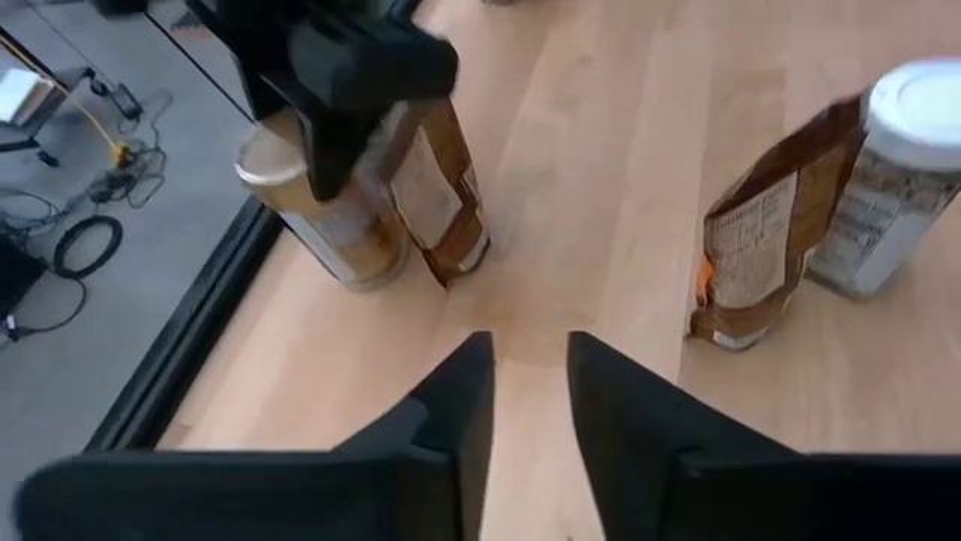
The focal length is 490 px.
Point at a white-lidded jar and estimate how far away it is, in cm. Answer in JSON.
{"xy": [903, 188], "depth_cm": 18.6}
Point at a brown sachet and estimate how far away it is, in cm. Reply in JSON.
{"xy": [769, 217], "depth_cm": 18.2}
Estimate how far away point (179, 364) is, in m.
0.317
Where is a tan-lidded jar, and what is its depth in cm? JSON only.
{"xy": [349, 227], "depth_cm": 27.2}
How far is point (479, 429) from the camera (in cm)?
7.6
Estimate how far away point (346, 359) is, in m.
0.305
